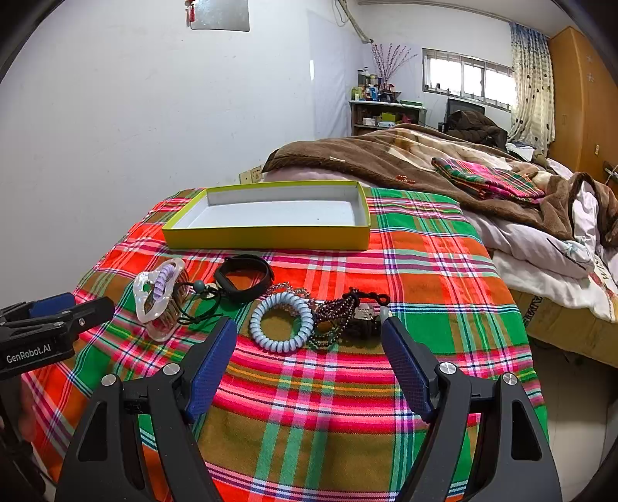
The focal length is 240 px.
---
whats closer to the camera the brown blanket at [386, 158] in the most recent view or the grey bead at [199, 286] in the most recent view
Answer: the grey bead
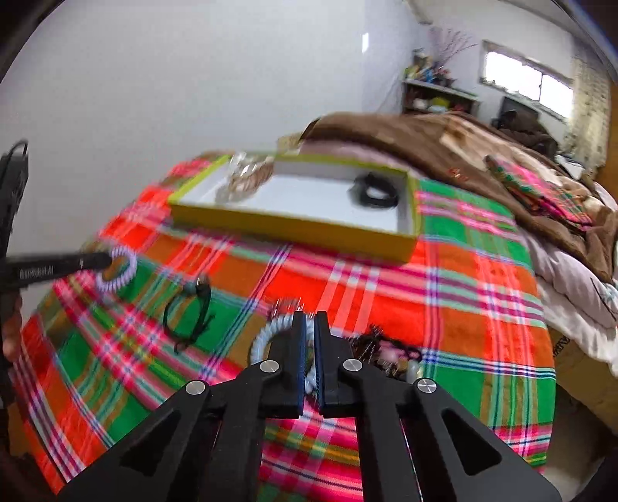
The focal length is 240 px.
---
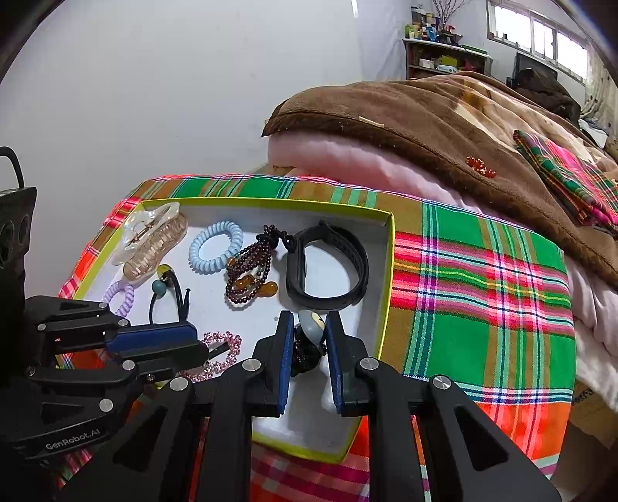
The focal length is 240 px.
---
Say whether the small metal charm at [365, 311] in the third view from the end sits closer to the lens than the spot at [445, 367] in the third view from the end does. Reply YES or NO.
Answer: NO
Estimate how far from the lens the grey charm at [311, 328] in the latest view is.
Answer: 10.7 centimeters
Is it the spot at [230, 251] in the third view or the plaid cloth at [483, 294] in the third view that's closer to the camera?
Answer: the plaid cloth at [483, 294] in the third view
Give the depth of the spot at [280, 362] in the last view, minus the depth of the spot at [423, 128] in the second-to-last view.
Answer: -46.5 centimeters
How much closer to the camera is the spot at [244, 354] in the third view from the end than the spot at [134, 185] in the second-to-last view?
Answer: 55.4 centimeters
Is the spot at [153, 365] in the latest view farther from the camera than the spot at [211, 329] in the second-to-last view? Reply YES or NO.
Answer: NO
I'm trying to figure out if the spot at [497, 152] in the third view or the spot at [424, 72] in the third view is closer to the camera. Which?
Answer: the spot at [497, 152] in the third view
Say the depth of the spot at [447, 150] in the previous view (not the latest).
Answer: 49.9 centimeters
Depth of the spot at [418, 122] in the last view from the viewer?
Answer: 29.8 centimeters
